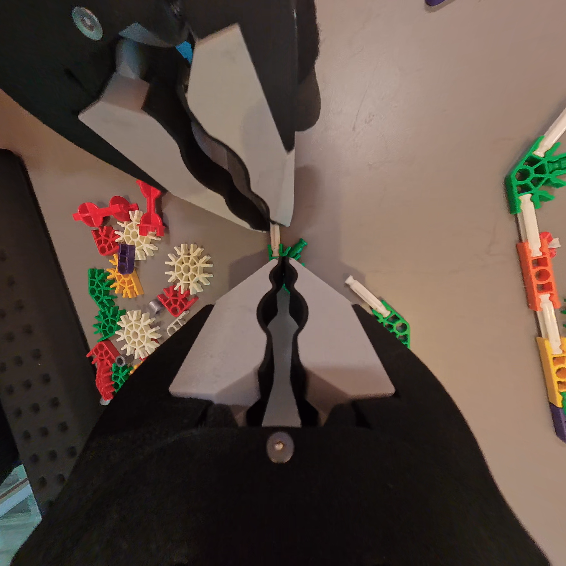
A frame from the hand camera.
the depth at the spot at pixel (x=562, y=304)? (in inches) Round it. 5
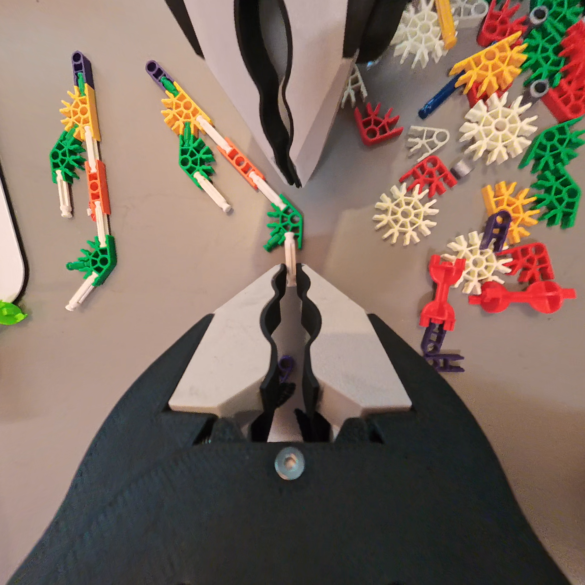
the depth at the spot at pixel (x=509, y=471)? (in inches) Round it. 6
